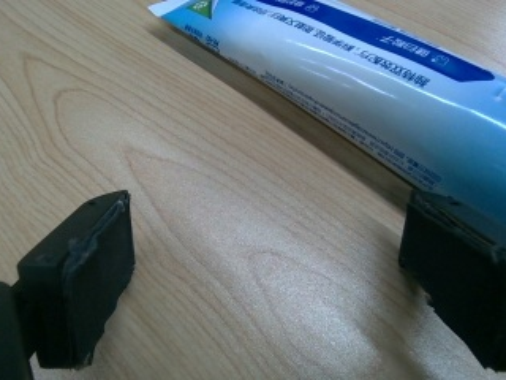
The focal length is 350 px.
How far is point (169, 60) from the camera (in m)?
0.144
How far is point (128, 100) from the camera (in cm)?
13.4
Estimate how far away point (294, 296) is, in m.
0.098
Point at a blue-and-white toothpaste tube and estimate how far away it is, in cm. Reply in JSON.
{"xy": [470, 135], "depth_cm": 8.9}
